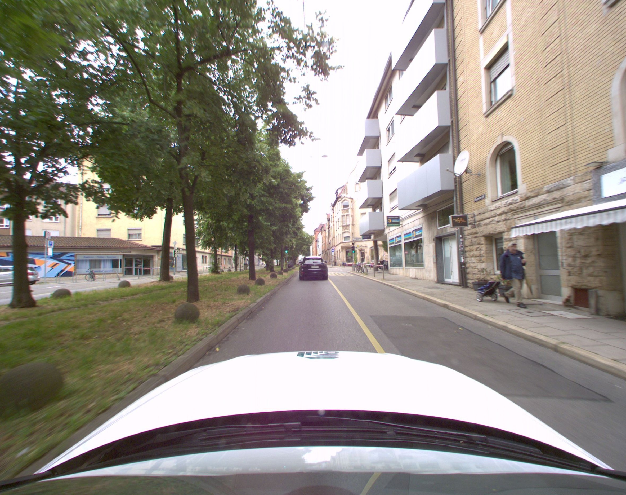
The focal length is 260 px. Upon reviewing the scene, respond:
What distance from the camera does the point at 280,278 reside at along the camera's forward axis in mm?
17344

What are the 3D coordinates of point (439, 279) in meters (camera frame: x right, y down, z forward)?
(6.66, 1.64, 13.40)

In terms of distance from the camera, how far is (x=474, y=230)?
10363 mm

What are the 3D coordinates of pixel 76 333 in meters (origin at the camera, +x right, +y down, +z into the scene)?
(-4.26, 1.53, 4.62)

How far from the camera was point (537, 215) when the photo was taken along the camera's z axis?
7.46 metres

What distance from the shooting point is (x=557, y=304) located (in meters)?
6.89

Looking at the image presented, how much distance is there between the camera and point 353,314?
261 inches

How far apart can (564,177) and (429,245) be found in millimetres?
8004

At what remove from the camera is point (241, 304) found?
7.56 metres

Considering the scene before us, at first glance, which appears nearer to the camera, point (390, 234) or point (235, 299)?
point (235, 299)

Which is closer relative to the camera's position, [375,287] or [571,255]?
[571,255]

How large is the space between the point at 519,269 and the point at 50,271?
35747mm

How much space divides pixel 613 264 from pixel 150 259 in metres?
36.5

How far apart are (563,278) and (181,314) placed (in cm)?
944

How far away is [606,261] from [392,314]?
494 centimetres

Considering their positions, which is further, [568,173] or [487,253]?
[487,253]

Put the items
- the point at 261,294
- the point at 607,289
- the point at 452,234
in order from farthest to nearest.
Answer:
the point at 452,234, the point at 261,294, the point at 607,289

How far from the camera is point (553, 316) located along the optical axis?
5.66 m

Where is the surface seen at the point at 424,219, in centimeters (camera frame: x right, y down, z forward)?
(656, -159, 1506)

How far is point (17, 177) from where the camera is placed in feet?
21.6

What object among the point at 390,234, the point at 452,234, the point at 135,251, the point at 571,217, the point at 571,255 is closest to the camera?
the point at 571,217

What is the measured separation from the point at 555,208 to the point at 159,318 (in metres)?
10.3

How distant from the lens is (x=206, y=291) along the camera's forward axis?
9.65 metres
